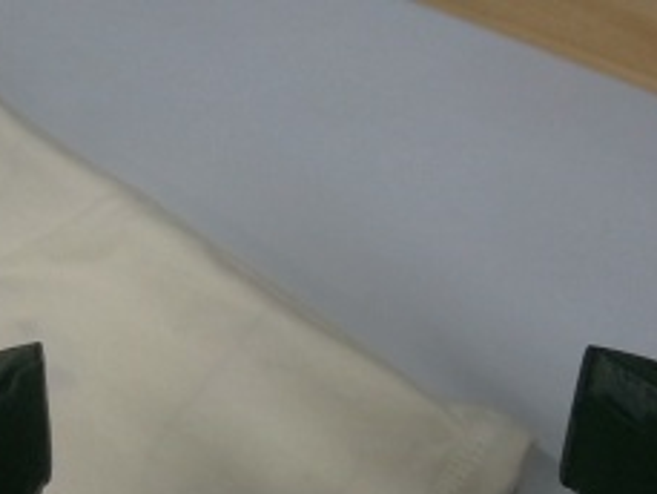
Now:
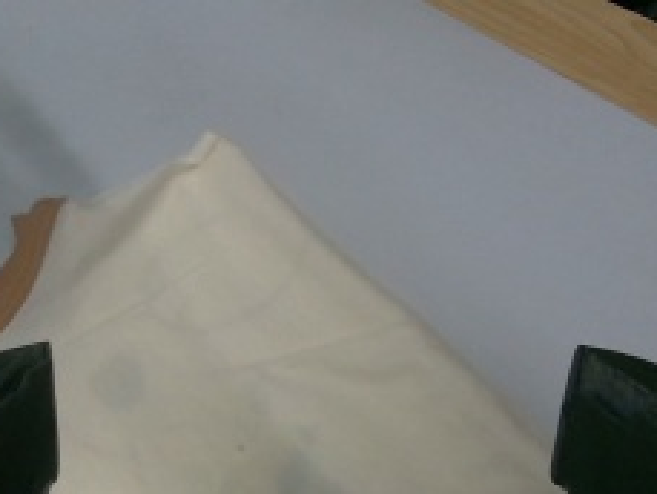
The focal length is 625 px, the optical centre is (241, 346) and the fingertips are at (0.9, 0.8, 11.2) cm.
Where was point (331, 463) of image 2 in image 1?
[52, 350]
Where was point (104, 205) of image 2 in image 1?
out of view
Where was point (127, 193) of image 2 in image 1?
out of view
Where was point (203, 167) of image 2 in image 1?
out of view
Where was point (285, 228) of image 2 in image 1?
[6, 135]
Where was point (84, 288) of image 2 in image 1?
out of view
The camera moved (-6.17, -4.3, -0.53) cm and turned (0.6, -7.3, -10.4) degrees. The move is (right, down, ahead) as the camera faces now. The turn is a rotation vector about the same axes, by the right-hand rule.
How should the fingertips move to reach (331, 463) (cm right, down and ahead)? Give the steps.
Match in image 1: (52, 350)
Lens distortion: small
Corrected for the turn = (52, 350) rotated by (-0.6, 7.3, 10.4) degrees = (137, 330)
Disparity in x = 137 - 331 = -194 px
Pixels from centre = 137 - 241 = -104 px
Depth = (focal length * move right - pixels from centre * move ahead) / disparity = (625 * (-6.17) - (-104) * (-0.53)) / (-194) = (-3856.25 - 55.12) / (-194) = -3911.37 / (-194) = 20.2 cm
Right of the camera = (x - centre x) * depth / focal length = (331 - 241) * 20.2 / 625 = 2.9 cm
Down from the camera = (y - centre y) * depth / focal length = (463 - 346) * 20.2 / 625 = 3.8 cm
From the fingertips = (right, down, depth) - fingertips = (2.9, 3.8, 20.2) - (0.9, 0.8, 11.2) = (2.0, 3.0, 9.0) cm
Between the fingers? no
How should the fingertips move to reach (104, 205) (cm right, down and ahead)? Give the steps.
Match in image 1: out of view, so can't triangulate
Estimated depth: about 27.7 cm
Right of the camera = (x - centre x) * depth / focal length = (104 - 241) * 27.7 / 625 = -6.1 cm
Down from the camera = (y - centre y) * depth / focal length = (205 - 346) * 27.7 / 625 = -6.2 cm
From the fingertips = (right, down, depth) - fingertips = (-6.1, -6.2, 27.7) - (0.9, 0.8, 11.2) = (-7.0, -7.0, 16.5) cm
Between the fingers? no
